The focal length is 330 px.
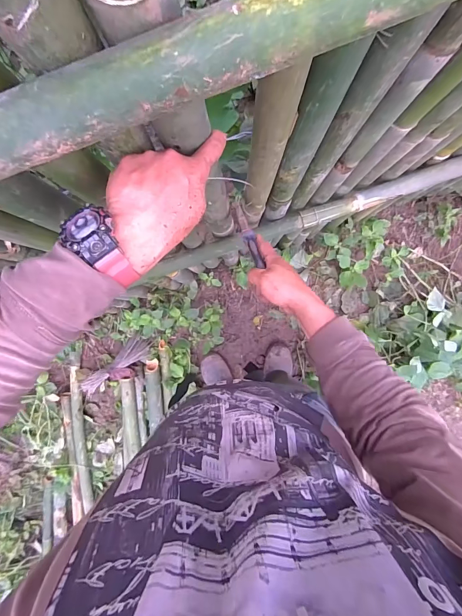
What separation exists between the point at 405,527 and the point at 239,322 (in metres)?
1.12

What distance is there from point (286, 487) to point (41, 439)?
1479 millimetres

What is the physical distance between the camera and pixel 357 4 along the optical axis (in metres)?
0.17

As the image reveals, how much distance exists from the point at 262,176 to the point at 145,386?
109.9 cm

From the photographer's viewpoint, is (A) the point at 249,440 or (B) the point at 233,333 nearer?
(A) the point at 249,440

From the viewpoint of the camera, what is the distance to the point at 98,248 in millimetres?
259

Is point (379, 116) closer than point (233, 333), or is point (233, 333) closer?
point (379, 116)

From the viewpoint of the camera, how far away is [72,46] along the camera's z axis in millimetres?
183

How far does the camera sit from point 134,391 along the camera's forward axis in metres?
1.36

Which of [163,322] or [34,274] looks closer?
[34,274]

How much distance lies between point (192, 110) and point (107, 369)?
121.1 centimetres

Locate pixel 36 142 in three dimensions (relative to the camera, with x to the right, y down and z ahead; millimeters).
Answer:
(-119, -101, 193)

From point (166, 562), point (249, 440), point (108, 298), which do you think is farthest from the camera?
point (249, 440)

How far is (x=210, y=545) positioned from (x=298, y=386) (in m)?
0.43

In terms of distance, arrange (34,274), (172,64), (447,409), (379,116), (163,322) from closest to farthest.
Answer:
1. (172,64)
2. (34,274)
3. (379,116)
4. (163,322)
5. (447,409)

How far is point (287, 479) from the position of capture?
0.905ft

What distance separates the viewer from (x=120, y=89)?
180mm

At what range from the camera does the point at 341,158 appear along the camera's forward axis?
20.33 inches

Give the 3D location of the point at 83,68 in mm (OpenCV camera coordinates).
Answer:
(-83, -135, 175)

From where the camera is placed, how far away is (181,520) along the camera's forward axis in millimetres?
251

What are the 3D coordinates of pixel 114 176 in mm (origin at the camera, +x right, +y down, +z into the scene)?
(-107, -122, 296)

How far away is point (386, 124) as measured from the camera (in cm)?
43.5

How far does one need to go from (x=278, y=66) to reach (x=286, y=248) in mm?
1028
